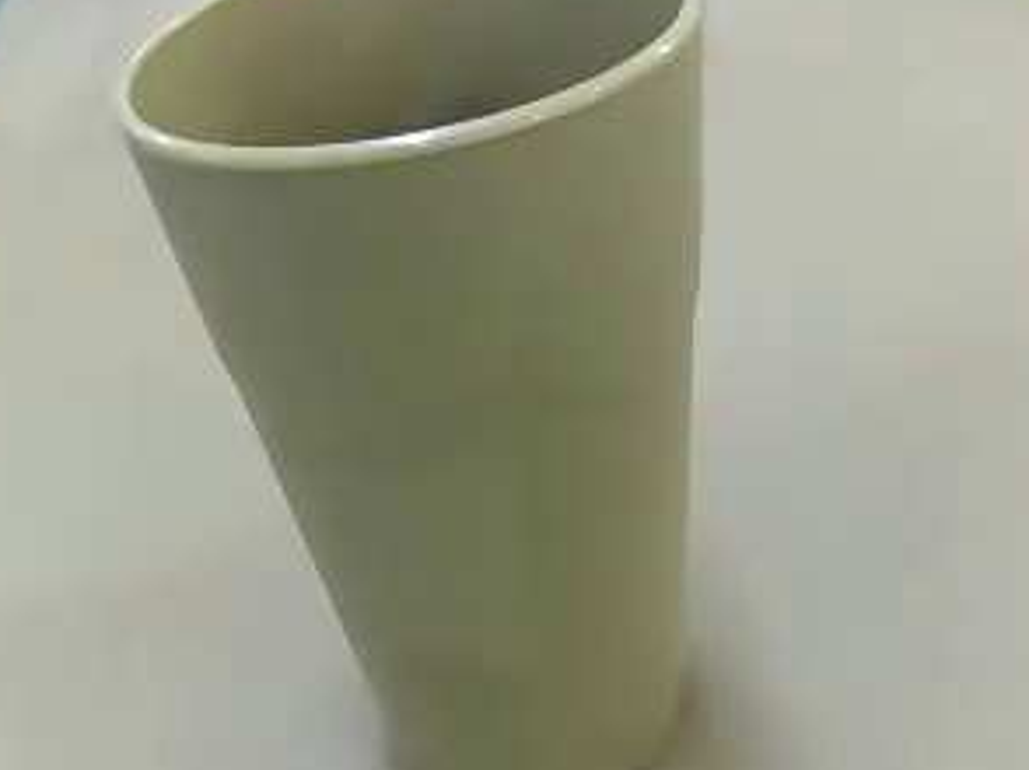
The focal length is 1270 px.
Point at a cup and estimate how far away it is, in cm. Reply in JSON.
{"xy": [456, 358], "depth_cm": 16.7}
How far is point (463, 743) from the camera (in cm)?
24.2
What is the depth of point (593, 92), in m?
0.15
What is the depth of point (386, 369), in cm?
16.9
